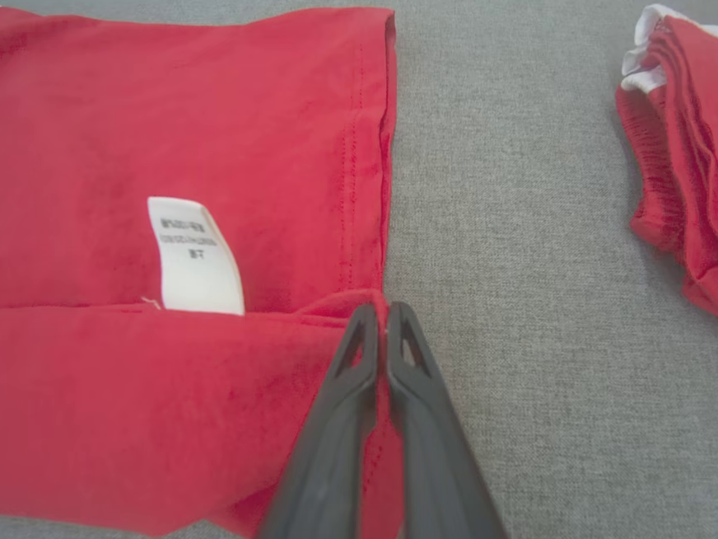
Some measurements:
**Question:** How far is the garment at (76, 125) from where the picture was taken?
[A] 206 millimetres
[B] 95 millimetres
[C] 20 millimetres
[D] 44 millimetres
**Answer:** [A]

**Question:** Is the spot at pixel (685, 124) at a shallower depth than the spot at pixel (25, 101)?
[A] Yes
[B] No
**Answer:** [A]

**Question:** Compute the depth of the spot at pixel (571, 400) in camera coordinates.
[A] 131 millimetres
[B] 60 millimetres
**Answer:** [A]

